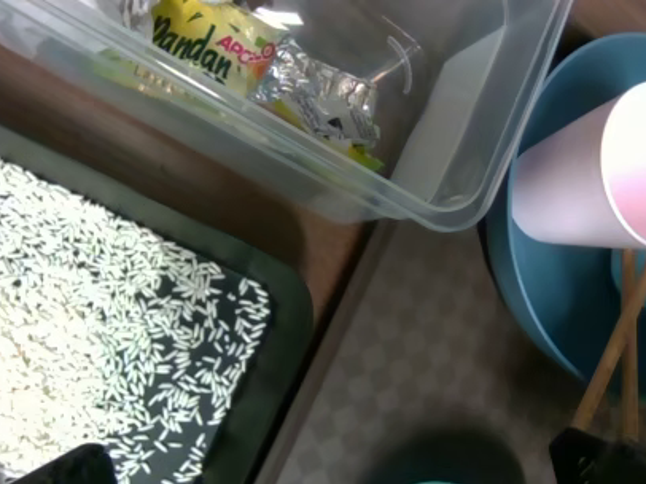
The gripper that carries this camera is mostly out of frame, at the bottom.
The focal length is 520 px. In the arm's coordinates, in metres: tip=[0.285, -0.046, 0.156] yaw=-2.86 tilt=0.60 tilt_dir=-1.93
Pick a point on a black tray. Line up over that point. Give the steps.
Black tray: at (244, 438)
Spot straight below the gripper: (219, 361)
Gap right in the picture ≈ 0.011 m
Gap up in the picture ≈ -0.037 m
Picture right, in the arm's axes = (cos(yaw), sin(yaw)) = (cos(-2.86), sin(-2.86)) = (-0.961, -0.278)
Picture up, in the arm's axes = (-sin(yaw), cos(yaw)) = (0.278, -0.961)
Move = gap right × picture right + gap up × picture up = 0.011 × (-0.961, -0.278) + (-0.037) × (0.278, -0.961) = (-0.021, 0.032) m
Target = tip + move = (0.285, -0.046) + (-0.021, 0.032) = (0.264, -0.014) m
Distance to move = √((-0.021)² + 0.032²) = 0.038 m
Lined up before moving (within 0.02 m)? 0.038 ≥ 0.02, so no
